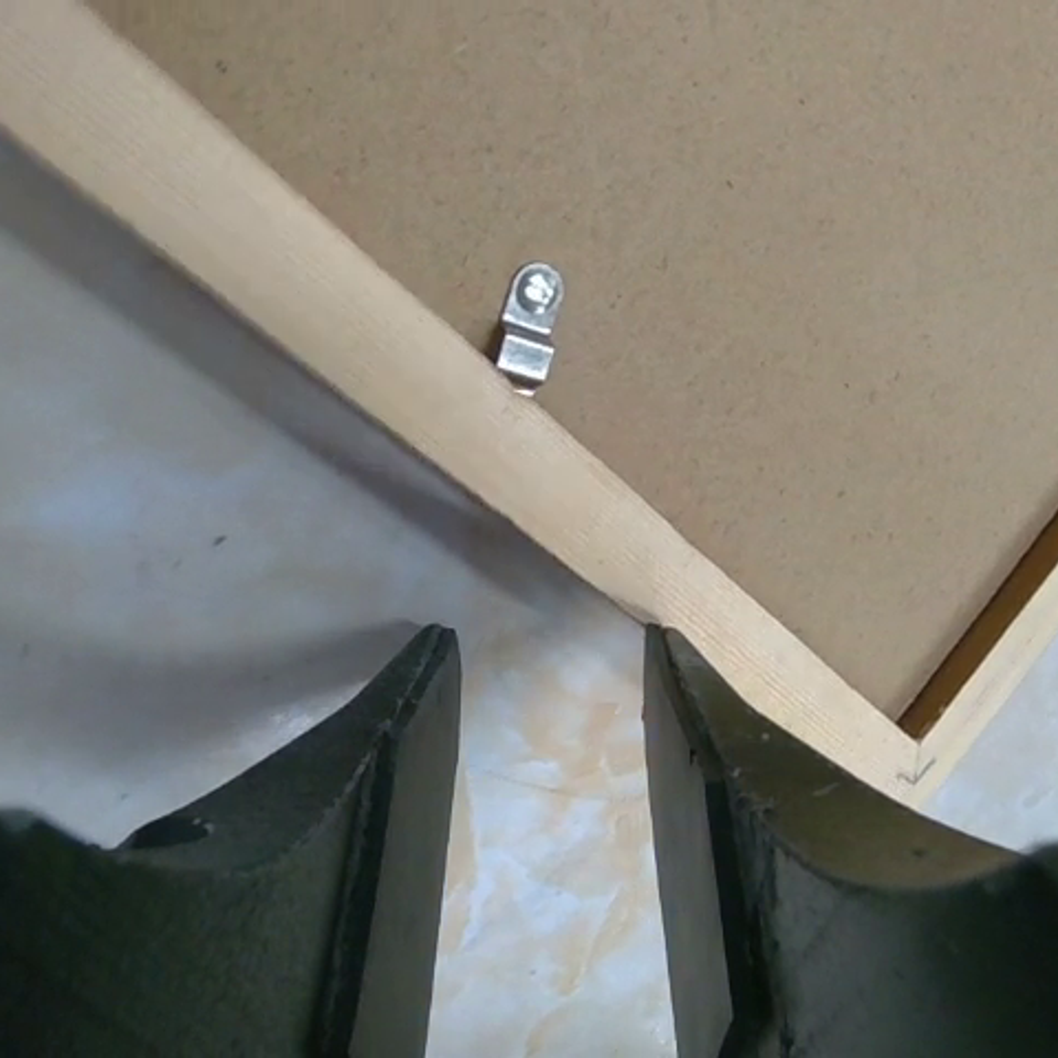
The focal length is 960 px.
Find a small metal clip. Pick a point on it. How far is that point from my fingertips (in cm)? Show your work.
Where the fingertips would meet: pixel (551, 653), depth ≈ 14.9 cm
Small metal clip: pixel (532, 303), depth ≈ 13.8 cm
Ahead = object depth - fingertip depth = 13.8 - 14.9 = -1.1 cm
Right of the fingertips ≈ -0.3 cm
Down from the fingertips ≈ -5.2 cm
Total distance = √(ahead² + right² + down²) = √((-1.1)² + (-0.3)² + (-5.2)²) = 5.3 cm
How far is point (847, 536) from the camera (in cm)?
18.1
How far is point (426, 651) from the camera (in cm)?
13.3
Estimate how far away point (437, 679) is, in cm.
12.3
